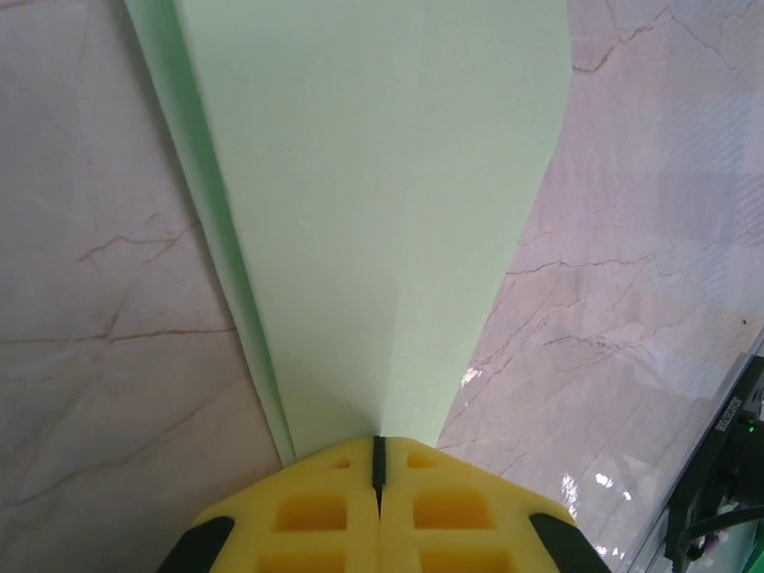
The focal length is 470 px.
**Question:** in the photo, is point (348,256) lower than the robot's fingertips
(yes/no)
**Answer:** No.

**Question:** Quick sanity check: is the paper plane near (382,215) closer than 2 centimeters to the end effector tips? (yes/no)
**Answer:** No.

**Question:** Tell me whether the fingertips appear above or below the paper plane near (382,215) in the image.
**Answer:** Below.

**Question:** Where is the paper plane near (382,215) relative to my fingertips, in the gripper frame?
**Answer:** Right: 0.1 centimeters; up: 4.6 centimeters; forward: 1.6 centimeters.

